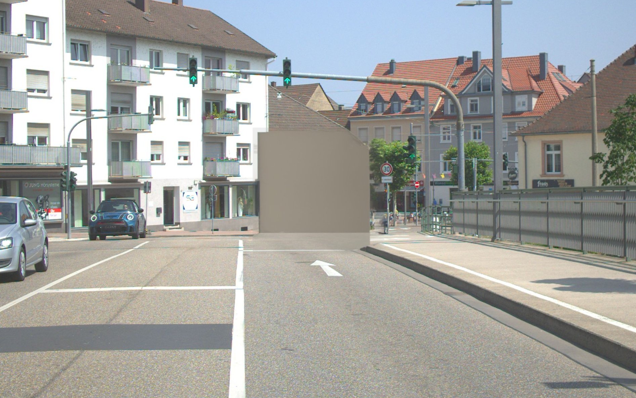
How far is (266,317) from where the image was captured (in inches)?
524

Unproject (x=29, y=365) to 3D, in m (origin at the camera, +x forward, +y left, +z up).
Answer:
(9.85, 2.47, -1.41)

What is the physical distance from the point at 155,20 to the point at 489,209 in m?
46.3

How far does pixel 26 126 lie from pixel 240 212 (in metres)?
21.5

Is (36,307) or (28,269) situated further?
(28,269)

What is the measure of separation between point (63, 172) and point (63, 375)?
54.8 meters

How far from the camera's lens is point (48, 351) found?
10.6m

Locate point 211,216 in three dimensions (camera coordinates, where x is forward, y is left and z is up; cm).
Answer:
(7588, 701, -114)

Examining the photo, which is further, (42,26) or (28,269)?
(42,26)

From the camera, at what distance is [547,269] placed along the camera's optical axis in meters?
18.7

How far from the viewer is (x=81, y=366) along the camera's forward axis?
964 centimetres

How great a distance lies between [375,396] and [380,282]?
10109mm

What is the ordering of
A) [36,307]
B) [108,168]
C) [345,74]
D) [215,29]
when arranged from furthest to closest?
[215,29], [108,168], [345,74], [36,307]

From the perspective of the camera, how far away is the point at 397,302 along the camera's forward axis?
601 inches

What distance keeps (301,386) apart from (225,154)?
6905 cm

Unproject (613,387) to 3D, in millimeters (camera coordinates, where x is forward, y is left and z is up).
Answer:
(8956, -2293, -1449)

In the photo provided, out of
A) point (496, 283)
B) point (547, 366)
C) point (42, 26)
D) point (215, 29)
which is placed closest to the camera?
point (547, 366)

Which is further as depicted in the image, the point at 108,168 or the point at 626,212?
the point at 108,168

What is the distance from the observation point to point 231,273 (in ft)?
66.5

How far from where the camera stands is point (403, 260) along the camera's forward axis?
966 inches

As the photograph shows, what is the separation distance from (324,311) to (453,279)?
504 centimetres

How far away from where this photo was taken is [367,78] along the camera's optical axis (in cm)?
3813

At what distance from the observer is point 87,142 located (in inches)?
2606
